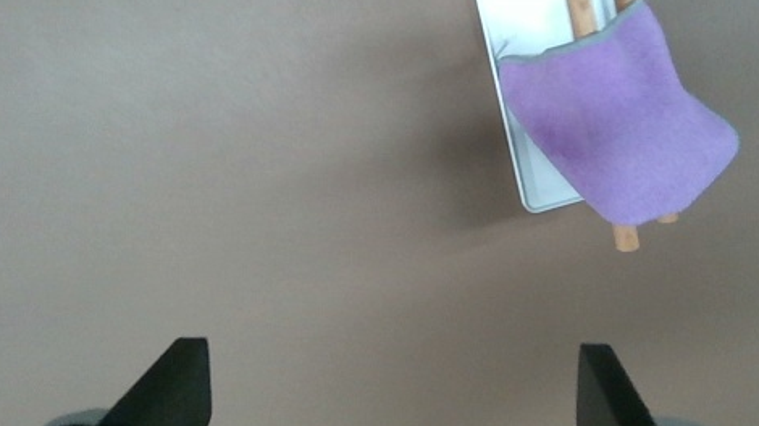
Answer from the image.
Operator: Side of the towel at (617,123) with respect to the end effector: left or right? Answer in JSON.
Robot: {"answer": "right"}
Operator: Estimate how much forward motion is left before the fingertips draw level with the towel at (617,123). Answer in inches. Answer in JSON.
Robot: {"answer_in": 8.7}
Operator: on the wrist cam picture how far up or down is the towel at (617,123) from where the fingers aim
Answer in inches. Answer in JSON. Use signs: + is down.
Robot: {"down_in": -2.2}
